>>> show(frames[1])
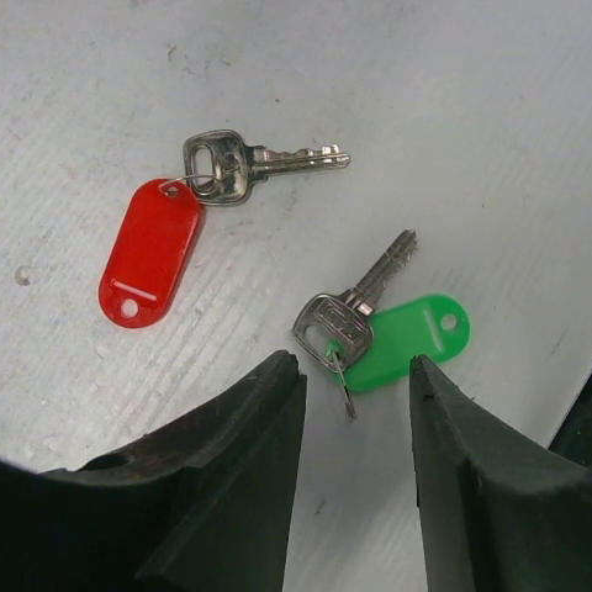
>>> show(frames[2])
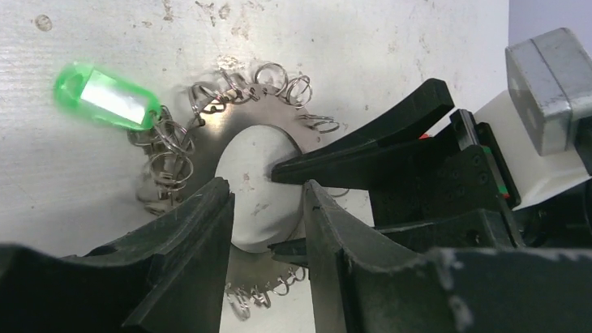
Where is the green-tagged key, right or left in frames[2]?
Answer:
Left
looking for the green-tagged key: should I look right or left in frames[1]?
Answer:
Right
